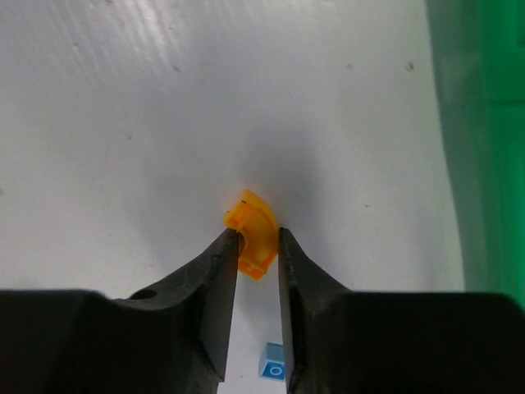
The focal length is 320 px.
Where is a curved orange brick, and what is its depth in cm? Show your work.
Location: (253, 220)
Endpoints: (241, 194), (266, 273)
Size in the image = √((266 − 241)² + (273 − 194)²) = 83 px
Real size ≈ 4.0 cm
Distance from the camera = focal length × real size / size in the image = 320 × 4.0 / 83 = 15.4 cm
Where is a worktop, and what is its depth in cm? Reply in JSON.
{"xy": [123, 124], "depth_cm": 12.9}
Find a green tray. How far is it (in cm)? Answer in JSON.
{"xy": [510, 148], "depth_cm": 10.1}
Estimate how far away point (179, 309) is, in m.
0.058
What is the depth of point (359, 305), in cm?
3.3
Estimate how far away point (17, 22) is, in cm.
11.3
